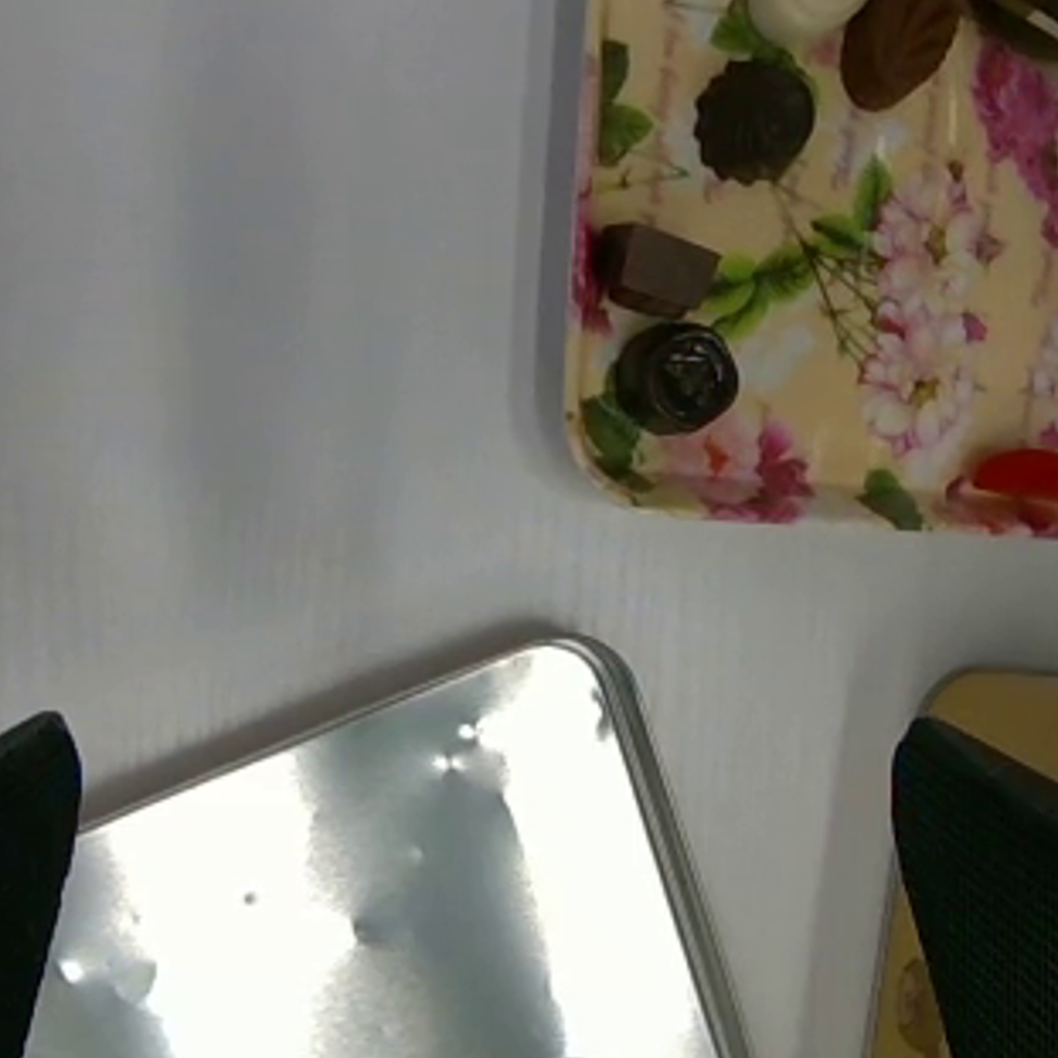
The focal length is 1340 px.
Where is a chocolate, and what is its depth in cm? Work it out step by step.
Location: (899, 39)
Endpoints: (860, 7), (939, 66)
Span in the image = √((939 − 860)² + (66 − 7)²) = 99 px
Actual span ≈ 2.5 cm
Distance = focal length × actual span / span in the image = 1340 × 2.5 / 99 = 33.8 cm
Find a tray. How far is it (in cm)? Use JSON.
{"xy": [991, 263], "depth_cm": 35.5}
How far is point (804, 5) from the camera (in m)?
0.319
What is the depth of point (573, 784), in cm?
33.4
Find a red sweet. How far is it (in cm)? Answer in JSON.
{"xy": [1029, 474], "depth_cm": 36.2}
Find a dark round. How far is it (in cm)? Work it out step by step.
Location: (671, 372)
Endpoints: (616, 394), (731, 365)
Span in the image = √((731 − 616)² + (394 − 365)²) = 119 px
Actual span ≈ 2.8 cm
Distance = focal length × actual span / span in the image = 1340 × 2.8 / 119 = 31.5 cm
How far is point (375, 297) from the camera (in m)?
0.305
